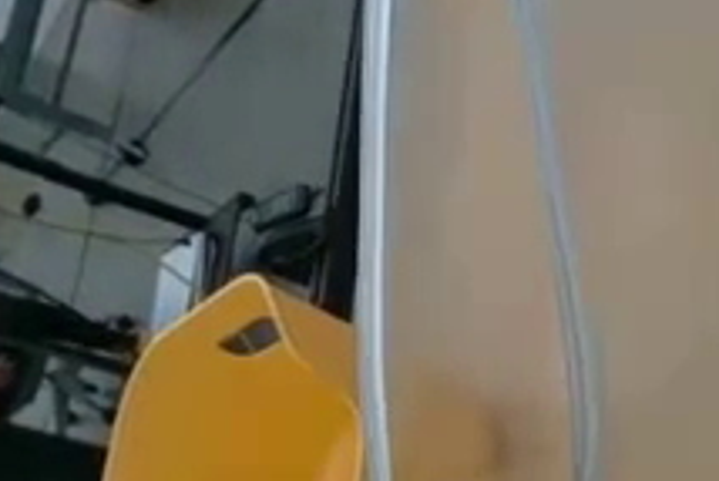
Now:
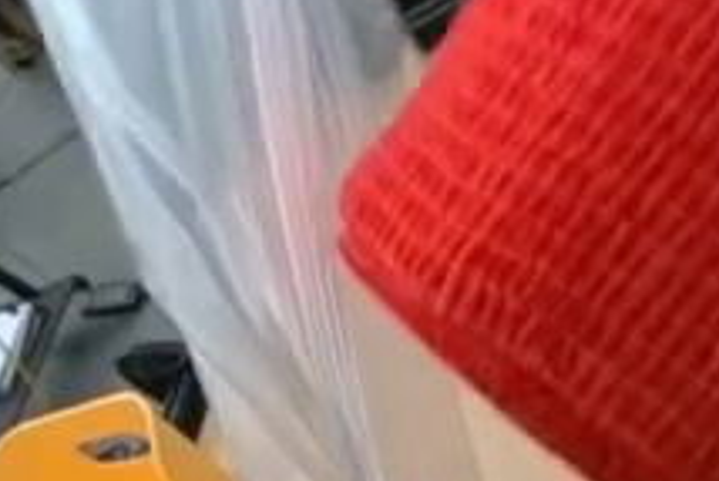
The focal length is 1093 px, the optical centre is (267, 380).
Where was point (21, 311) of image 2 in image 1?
[195, 241]
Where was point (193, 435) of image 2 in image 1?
[342, 312]
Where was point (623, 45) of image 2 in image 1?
moved
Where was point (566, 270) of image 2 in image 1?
moved
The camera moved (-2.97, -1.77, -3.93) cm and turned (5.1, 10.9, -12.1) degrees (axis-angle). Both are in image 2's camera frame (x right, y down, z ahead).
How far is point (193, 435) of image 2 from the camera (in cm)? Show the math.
Match in image 1: (342, 312)
Lens distortion: small
Corrected for the turn = (342, 312) rotated by (-5.1, -10.9, 12.1) degrees = (137, 404)
Disparity in x = 137 - 193 = -56 px
Pixels from centre = 137 - 267 = -130 px
Depth = (focal length * move right - pixels from centre * move ahead) / disparity = (1093 * (-2.97) - (-130) * (-3.93)) / (-56) = (-3246.21 - 510.9) / (-56) = -3757.11 / (-56) = 67.1 cm
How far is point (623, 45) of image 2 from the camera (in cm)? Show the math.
Match in image 1: it moved, so can't triangulate
Estimated depth: about 7.3 cm
